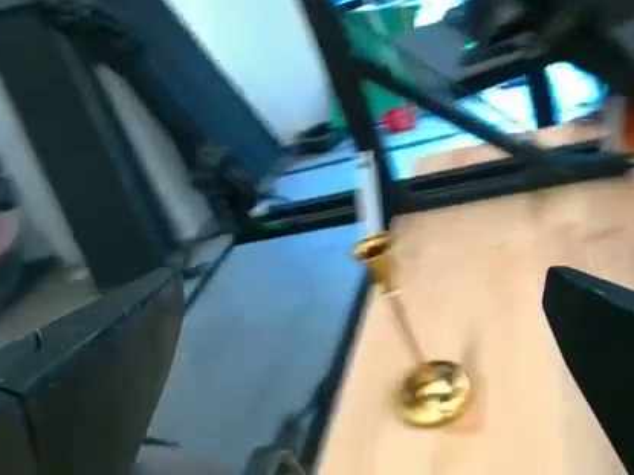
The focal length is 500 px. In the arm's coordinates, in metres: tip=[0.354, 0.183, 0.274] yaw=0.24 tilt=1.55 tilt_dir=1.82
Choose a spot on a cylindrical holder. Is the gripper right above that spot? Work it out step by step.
Cylindrical holder: at (434, 391)
Going straight down, the gripper lands: below the picture
Offset right in the picture ~ -0.020 m
Offset up in the picture ~ 0.234 m
Picture right, in the arm's axes = (cos(yaw), sin(yaw)) = (cos(0.24), sin(0.24)) = (0.971, 0.238)
Picture up, in the arm's axes = (-sin(yaw), cos(yaw)) = (-0.238, 0.971)
Move = offset right * picture right + offset up * picture up = -0.020 * (0.971, 0.238) + 0.234 * (-0.238, 0.971) = (-0.075, 0.222) m
Goal = tip + move = (0.354, 0.183) + (-0.075, 0.222) = (0.279, 0.405) m
Distance to move = sqrt((-0.075)**2 + 0.222**2) = 0.234 m
Lined up (within 0.02 m)? 0.234 >= 0.02, so no
